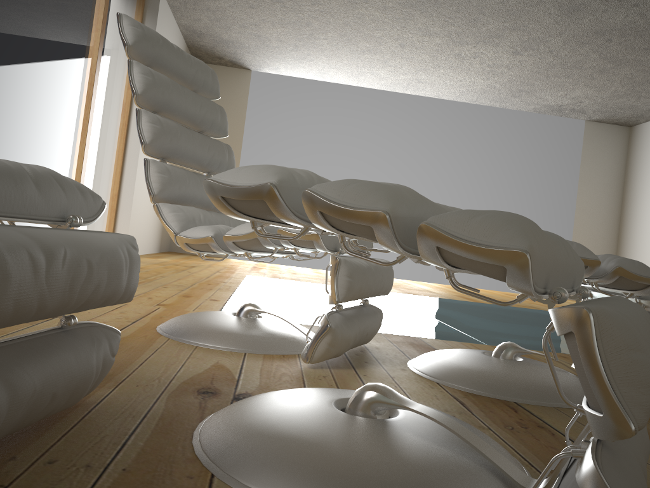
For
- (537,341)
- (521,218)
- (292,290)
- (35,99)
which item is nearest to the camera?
(521,218)

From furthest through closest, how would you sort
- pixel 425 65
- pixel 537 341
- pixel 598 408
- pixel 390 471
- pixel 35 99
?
pixel 425 65, pixel 35 99, pixel 537 341, pixel 390 471, pixel 598 408

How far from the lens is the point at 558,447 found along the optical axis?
1.07 meters

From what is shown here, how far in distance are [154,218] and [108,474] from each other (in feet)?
18.3

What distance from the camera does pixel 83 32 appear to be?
3802 mm

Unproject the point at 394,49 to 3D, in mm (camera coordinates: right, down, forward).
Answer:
(728, -1862, 5897)

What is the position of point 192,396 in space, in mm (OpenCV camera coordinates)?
(-260, 332, 1101)

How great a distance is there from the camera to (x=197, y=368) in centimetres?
133

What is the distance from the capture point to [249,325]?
1711 mm

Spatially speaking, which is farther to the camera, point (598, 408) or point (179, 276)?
point (179, 276)

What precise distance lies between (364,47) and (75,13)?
3145mm

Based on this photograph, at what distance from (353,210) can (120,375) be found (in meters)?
0.78

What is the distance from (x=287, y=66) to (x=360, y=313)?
568 centimetres

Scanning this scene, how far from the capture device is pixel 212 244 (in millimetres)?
1599

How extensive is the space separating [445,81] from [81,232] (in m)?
6.42

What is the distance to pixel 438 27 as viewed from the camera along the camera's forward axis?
520 cm

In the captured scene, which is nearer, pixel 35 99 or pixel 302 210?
pixel 302 210

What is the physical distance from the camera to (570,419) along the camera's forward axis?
129 cm

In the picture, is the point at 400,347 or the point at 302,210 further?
the point at 400,347

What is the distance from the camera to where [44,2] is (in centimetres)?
317

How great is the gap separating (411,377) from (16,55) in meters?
2.66

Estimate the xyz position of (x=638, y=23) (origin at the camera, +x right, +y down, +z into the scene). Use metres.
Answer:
(2.58, -1.67, 4.62)

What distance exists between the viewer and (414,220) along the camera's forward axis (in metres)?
0.71
